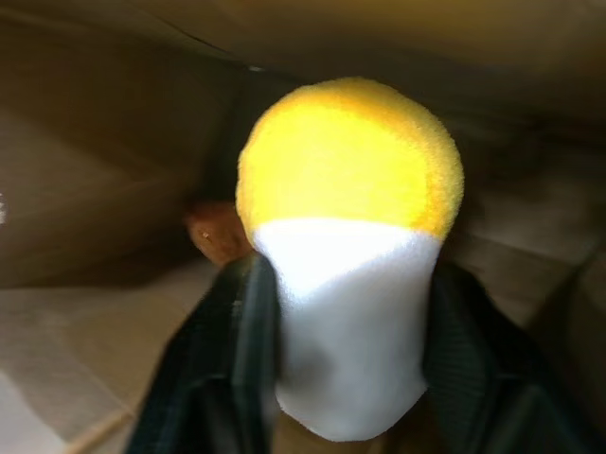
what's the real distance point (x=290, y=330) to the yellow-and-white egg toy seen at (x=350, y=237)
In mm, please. ~25 mm
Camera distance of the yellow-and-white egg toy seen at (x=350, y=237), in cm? ~7.2 cm
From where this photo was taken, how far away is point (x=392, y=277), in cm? ~7.3 cm
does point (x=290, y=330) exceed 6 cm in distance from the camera yes
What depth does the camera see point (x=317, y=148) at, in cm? ~7.5 cm
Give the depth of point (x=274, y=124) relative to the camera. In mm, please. ~81 mm
